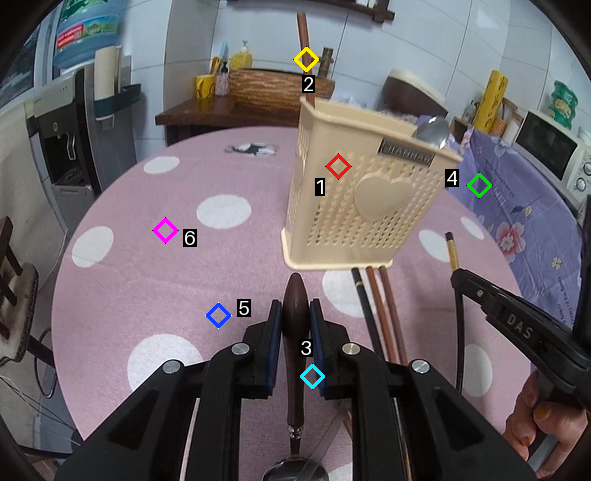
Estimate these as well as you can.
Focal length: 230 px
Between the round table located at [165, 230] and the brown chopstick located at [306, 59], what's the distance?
0.233 meters
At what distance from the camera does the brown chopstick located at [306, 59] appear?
0.138 meters
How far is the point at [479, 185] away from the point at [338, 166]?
0.950 meters
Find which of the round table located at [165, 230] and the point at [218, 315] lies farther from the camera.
The round table located at [165, 230]
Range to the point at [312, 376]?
0.161 meters
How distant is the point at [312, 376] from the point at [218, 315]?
0.095 meters
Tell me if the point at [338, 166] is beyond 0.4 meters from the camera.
No
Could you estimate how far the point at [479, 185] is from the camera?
0.698 meters
